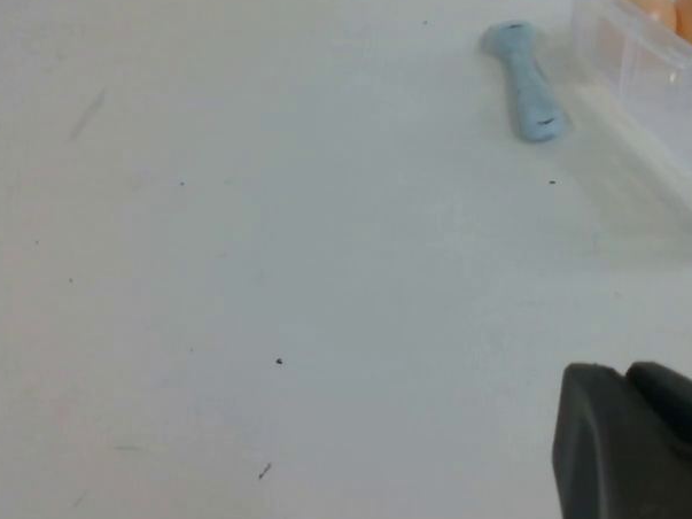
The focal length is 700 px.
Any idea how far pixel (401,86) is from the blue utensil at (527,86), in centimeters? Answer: 8.4
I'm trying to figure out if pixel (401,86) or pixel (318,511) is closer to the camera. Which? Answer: pixel (318,511)
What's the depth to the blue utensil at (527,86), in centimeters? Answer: 42.3
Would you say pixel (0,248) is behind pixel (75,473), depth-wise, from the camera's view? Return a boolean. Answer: True
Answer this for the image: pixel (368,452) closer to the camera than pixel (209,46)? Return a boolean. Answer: True
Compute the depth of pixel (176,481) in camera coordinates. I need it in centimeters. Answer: 25.9
